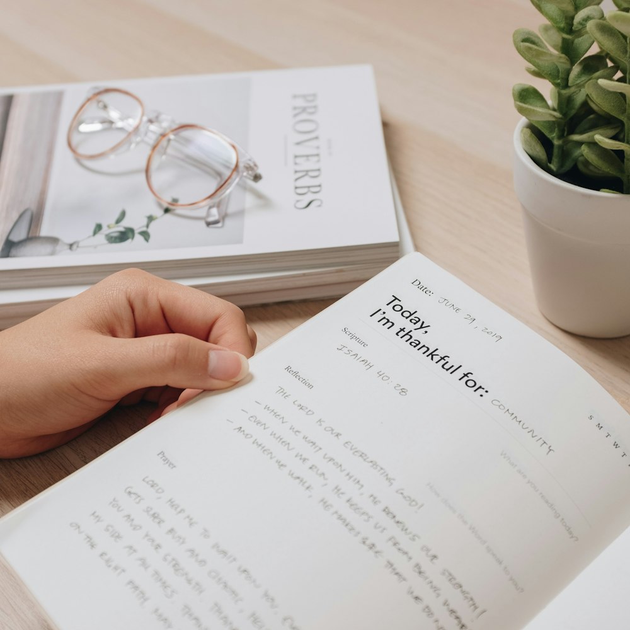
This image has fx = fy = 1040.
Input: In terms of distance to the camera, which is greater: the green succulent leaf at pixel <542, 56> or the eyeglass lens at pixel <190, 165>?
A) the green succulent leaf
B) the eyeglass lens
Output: B)
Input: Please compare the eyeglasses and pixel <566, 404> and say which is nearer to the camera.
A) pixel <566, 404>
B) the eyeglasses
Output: A)
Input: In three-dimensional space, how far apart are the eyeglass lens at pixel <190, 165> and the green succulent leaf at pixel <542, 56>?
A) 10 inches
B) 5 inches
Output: A)
